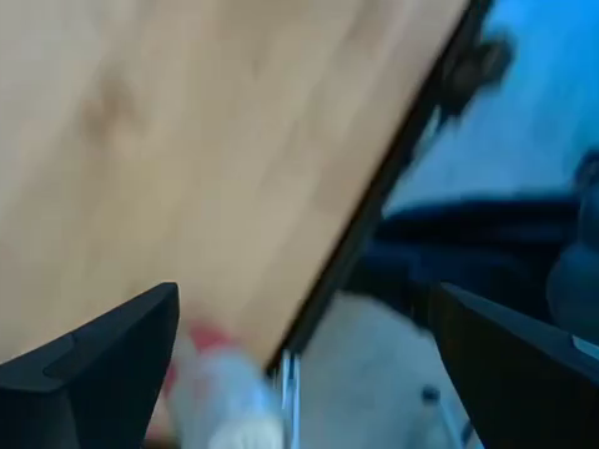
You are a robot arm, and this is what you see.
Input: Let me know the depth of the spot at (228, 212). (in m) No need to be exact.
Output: Around 0.32 m.
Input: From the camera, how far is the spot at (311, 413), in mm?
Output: Around 1523 mm.
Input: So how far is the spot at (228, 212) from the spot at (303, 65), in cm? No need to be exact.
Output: Around 13 cm.
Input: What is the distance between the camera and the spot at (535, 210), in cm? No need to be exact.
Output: Around 92 cm.
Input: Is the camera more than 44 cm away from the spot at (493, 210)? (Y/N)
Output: Y.
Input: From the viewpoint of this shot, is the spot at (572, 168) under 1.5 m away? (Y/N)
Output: N.
